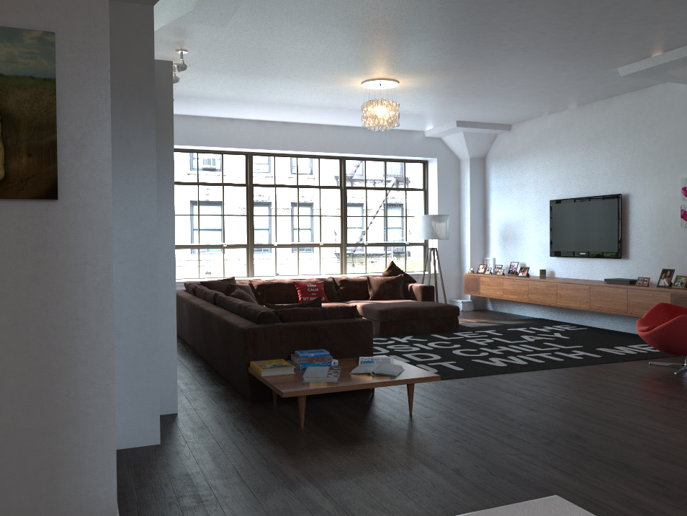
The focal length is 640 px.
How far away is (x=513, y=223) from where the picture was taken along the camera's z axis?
1006cm

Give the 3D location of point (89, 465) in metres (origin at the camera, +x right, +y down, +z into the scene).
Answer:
(-0.95, 0.78, 2.41)

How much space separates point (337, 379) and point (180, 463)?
1.12m

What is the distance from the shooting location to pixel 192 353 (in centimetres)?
680

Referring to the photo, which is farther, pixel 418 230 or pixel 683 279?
pixel 418 230

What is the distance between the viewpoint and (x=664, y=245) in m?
7.44

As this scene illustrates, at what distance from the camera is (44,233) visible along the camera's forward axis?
2.34 metres

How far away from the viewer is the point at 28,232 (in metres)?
2.32

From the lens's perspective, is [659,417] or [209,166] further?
[209,166]

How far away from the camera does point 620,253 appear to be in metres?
7.97

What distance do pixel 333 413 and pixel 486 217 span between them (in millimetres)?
7037

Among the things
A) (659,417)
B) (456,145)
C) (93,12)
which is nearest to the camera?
(93,12)

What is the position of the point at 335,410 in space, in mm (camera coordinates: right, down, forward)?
(-57, 1060, 4453)

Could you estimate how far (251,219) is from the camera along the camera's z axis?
388 inches

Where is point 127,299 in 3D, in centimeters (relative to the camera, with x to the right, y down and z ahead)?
(-124, 24, 367)

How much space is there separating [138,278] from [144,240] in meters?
0.22

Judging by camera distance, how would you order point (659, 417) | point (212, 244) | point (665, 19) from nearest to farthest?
point (659, 417)
point (665, 19)
point (212, 244)

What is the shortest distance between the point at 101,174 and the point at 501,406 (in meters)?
3.21

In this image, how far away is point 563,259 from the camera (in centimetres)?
902

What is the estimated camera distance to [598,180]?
27.5 ft

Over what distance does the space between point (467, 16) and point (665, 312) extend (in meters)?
3.35

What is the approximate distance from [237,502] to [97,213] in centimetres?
143

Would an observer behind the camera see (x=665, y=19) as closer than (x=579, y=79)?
Yes
